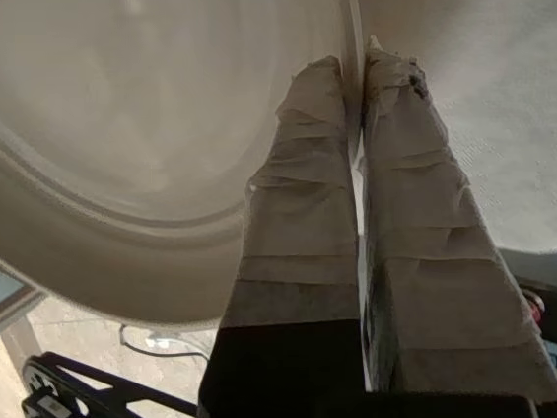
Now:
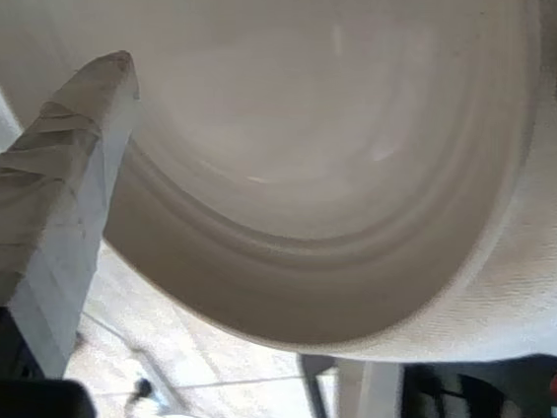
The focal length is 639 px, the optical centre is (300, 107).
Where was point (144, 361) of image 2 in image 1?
hidden
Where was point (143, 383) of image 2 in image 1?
hidden
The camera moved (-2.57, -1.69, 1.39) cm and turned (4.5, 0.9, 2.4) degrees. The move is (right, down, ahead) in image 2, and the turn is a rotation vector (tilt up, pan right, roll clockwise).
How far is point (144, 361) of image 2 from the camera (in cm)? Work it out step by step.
Match in image 1: hidden, so can't triangulate
Depth by eye ≈ 128.1 cm
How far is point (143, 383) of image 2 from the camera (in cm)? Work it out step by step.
Match in image 1: hidden, so can't triangulate
Depth by eye ≈ 131.3 cm
